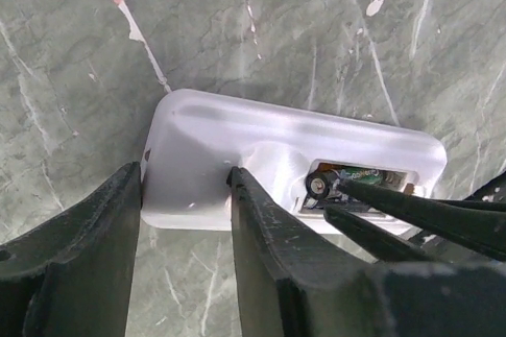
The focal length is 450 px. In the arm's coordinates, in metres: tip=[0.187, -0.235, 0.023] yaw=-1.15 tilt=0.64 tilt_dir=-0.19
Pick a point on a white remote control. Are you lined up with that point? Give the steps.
White remote control: pixel (256, 129)
Where the gripper would land if lowered straight down: (184, 171)
Gap right in the picture ≈ 0.024 m
Gap up in the picture ≈ 0.012 m
Picture right, in the arm's axes = (cos(yaw), sin(yaw)) = (cos(-1.15), sin(-1.15)) = (0.408, -0.913)
Picture up, in the arm's axes = (-sin(yaw), cos(yaw)) = (0.913, 0.408)
Move = gap right × picture right + gap up × picture up = 0.024 × (0.408, -0.913) + 0.012 × (0.913, 0.408) = (0.021, -0.017) m
Goal = tip + move = (0.187, -0.235) + (0.021, -0.017) = (0.208, -0.252) m
Length of the move = √(0.021² + (-0.017)²) = 0.027 m
Lined up (within 0.02 m)? 0.027 ≥ 0.02, so no
